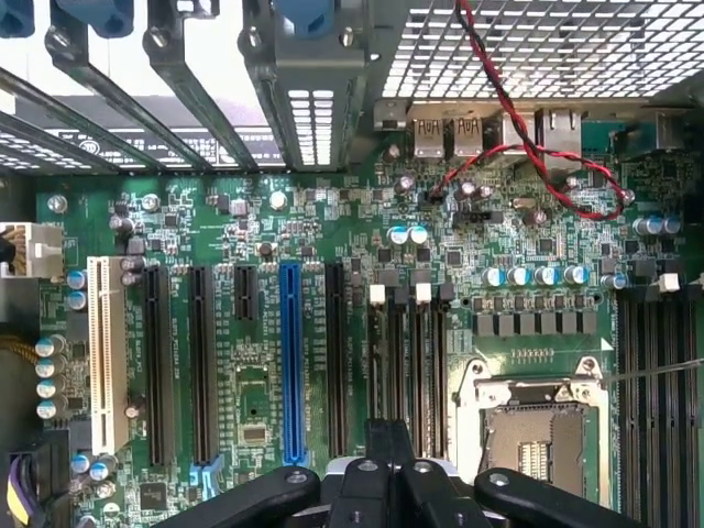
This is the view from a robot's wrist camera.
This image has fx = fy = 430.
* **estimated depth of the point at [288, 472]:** 93 millimeters
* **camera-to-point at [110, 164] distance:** 184 millimeters
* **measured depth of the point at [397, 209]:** 207 millimeters
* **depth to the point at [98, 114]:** 126 millimeters
